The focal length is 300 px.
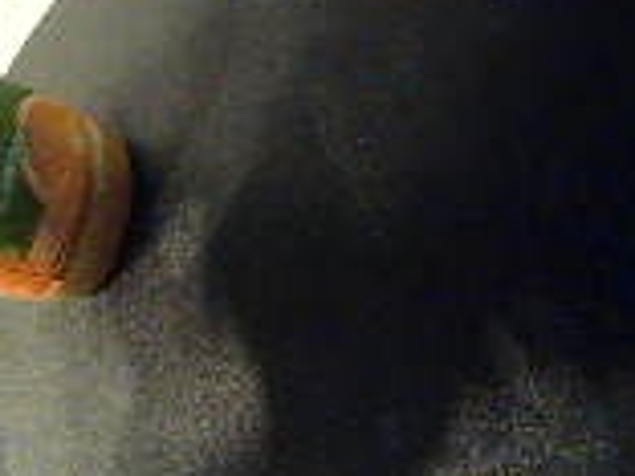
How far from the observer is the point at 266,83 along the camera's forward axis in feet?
0.28

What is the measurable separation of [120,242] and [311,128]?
70 millimetres

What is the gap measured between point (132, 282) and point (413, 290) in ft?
0.28

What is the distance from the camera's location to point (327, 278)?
2.73 inches

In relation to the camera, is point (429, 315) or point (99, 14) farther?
point (99, 14)

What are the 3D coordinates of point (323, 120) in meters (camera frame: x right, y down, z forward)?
(0.002, -0.030, 0.076)

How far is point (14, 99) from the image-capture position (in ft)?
0.17

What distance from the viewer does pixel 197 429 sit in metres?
0.08

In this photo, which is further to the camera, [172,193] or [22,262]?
[172,193]

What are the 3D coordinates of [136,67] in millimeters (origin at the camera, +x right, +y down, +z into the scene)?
(-90, -81, 120)

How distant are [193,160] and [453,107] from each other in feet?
0.25

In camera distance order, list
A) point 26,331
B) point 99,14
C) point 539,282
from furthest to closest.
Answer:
point 99,14
point 26,331
point 539,282

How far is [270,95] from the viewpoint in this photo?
8.3 cm

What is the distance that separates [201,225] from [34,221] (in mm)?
46

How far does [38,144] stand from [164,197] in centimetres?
4.3

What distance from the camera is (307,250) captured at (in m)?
0.07

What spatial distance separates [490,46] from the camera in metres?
0.06

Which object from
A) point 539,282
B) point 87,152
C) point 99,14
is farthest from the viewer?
point 99,14

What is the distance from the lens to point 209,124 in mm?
91

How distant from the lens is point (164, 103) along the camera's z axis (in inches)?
4.07

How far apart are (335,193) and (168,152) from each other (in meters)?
0.06

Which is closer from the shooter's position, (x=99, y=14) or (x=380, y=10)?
(x=380, y=10)

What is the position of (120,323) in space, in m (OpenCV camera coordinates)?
(-0.065, 0.033, 0.094)
